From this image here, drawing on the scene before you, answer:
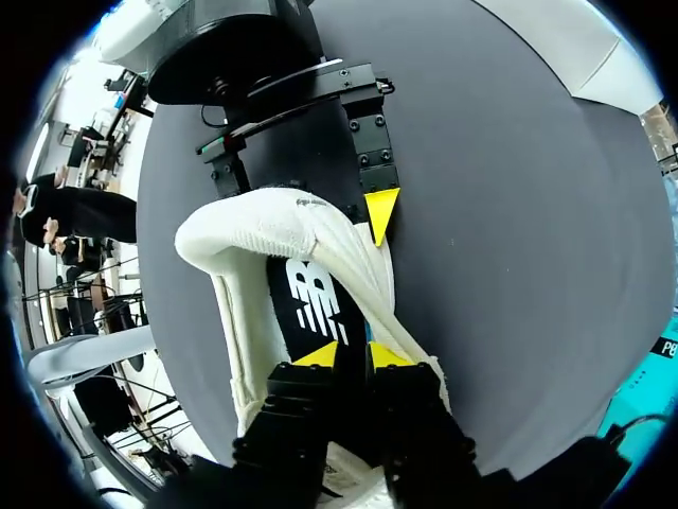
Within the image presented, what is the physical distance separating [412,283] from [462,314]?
0.148 feet

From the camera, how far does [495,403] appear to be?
13.9cm

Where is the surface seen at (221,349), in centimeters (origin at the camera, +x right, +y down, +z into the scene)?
(-14.6, 9.7, 19.9)

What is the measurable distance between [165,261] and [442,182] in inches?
13.16

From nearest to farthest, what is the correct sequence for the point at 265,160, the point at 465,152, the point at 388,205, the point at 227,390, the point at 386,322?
the point at 386,322 < the point at 388,205 < the point at 465,152 < the point at 265,160 < the point at 227,390

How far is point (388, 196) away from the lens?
0.391ft

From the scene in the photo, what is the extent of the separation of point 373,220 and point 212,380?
26.8 centimetres

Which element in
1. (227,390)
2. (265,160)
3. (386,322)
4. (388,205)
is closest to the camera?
(386,322)

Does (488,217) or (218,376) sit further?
(218,376)

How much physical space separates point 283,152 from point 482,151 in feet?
0.557

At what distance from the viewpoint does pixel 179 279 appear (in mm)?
213

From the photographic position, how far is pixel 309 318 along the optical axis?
0.122m

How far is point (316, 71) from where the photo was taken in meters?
0.083

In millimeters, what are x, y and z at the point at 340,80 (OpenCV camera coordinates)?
(-7, -91, 85)

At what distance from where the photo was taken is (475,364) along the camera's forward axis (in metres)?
0.145

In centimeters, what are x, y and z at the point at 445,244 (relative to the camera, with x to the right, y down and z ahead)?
(6.5, -1.2, 15.0)

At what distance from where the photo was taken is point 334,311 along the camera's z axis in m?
0.121

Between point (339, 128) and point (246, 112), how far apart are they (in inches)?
3.37

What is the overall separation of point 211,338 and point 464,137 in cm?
31.7

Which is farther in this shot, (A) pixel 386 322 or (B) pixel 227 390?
(B) pixel 227 390

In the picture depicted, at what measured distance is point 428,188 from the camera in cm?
15.1

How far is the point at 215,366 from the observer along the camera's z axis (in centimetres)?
20.4

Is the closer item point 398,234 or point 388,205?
point 388,205
